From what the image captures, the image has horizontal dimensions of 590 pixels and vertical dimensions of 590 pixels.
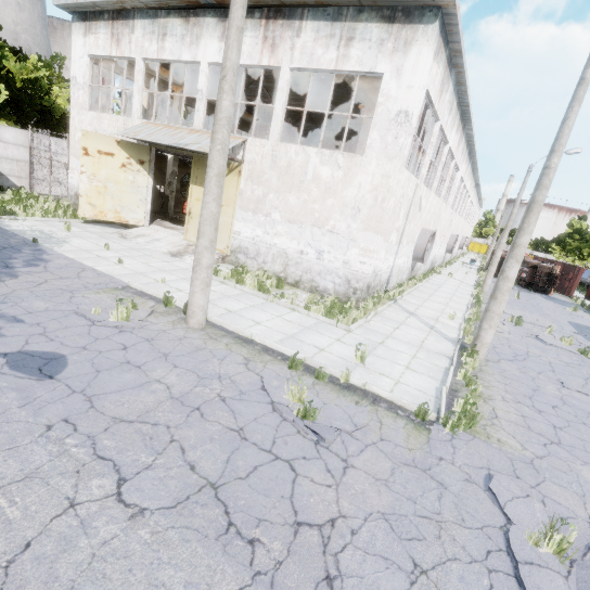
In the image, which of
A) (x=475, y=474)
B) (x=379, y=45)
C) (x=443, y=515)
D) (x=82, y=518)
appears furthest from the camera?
(x=379, y=45)

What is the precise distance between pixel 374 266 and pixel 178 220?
14914mm

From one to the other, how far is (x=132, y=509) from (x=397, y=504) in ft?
10.6

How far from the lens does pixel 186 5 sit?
15.3 metres

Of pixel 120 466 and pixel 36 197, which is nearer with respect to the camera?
pixel 120 466

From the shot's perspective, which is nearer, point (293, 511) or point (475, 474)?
point (293, 511)

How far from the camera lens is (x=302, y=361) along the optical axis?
795 cm

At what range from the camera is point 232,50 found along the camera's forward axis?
278 inches

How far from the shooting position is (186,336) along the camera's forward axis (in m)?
8.00

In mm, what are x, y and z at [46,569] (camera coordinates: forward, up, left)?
(3058, -2413, 2177)

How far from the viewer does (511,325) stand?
16107 millimetres

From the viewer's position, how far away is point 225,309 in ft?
33.5

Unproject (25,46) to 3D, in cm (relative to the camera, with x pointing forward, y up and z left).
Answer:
(6932, 4711, 5101)

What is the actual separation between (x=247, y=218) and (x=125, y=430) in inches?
453

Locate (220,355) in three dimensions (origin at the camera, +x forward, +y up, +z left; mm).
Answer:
(7489, -1304, 1587)

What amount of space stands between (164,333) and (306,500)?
16.7 ft

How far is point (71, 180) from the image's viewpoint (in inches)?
816

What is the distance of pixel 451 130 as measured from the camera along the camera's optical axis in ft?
59.7

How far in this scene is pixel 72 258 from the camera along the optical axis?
11.9m

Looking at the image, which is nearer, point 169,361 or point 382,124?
point 169,361

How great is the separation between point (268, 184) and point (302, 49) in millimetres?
4887

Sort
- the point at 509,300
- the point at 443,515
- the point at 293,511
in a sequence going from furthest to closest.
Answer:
the point at 509,300 > the point at 443,515 > the point at 293,511

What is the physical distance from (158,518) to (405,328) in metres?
10.1
